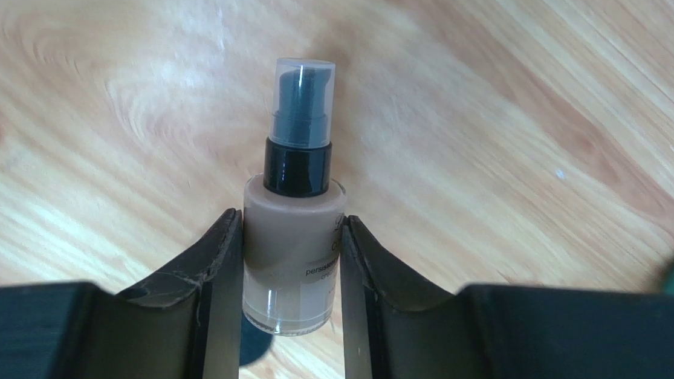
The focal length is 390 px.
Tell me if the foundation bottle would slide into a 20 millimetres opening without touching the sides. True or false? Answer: false
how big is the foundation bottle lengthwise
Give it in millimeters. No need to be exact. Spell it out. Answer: ninety-three millimetres
